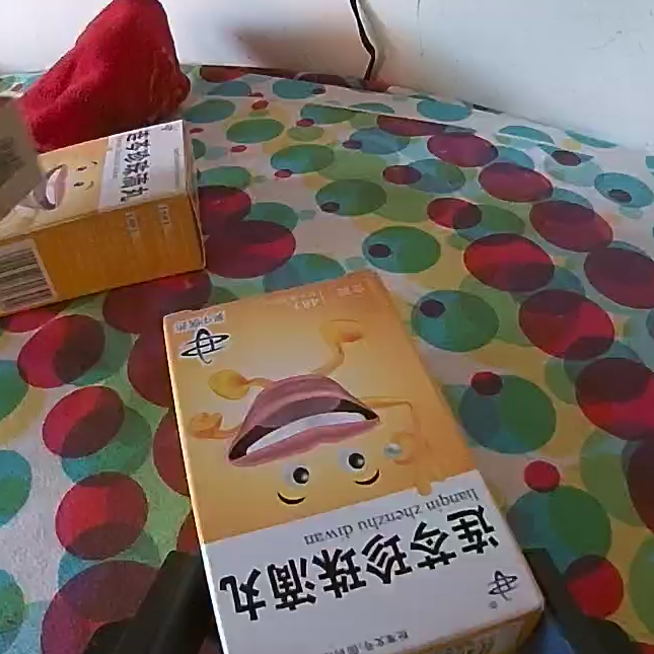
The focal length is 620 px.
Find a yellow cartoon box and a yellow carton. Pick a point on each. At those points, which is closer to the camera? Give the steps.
Yellow cartoon box: at (362, 558), depth: about 9.7 cm
Yellow carton: at (109, 219), depth: about 16.4 cm
Compare the depths: 9.7 < 16.4
Answer: yellow cartoon box
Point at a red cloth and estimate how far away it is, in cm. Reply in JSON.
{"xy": [120, 77], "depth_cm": 21.0}
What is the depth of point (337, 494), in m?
0.10
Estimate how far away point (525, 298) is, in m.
0.18
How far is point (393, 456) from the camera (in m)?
0.11
